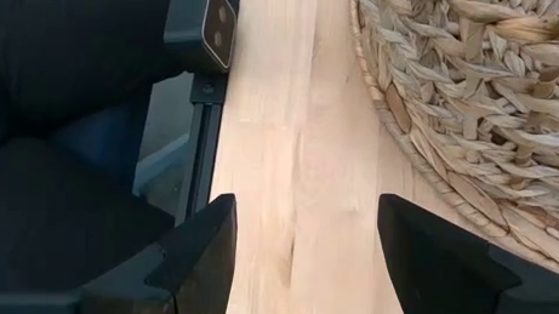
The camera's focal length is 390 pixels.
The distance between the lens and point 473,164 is seven inches.
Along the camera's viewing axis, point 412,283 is three inches out.
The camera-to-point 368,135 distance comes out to nine inches.
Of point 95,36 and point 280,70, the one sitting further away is point 95,36.
